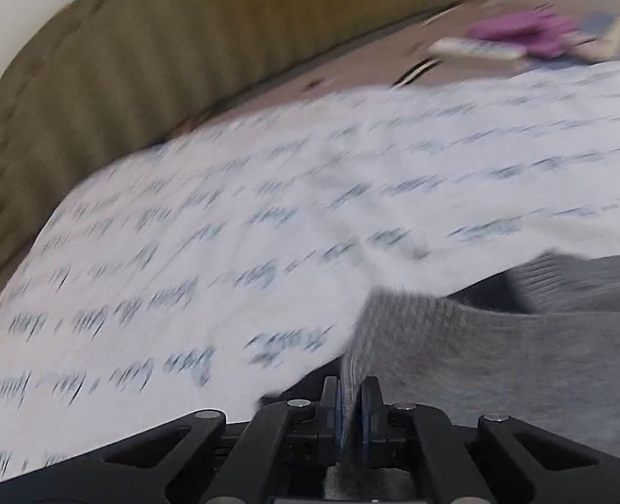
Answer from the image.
Question: Give me the depth of the white quilt located at (299, 226).
Answer: 0.306 metres

Question: Report the depth value at the point at (82, 170).
Answer: 0.628 metres

Question: I'd like the distance from the camera to the point at (82, 78).
Answer: 0.583 metres

Question: what is distance between the point at (82, 78) and the white quilt located at (299, 226)
Answer: 0.541 metres

Question: How far is the point at (399, 32) away from the point at (488, 240)?
Answer: 1.073 metres

Question: Roughly how much farther back than the point at (421, 120) is the point at (214, 27)?
Answer: 0.330 metres

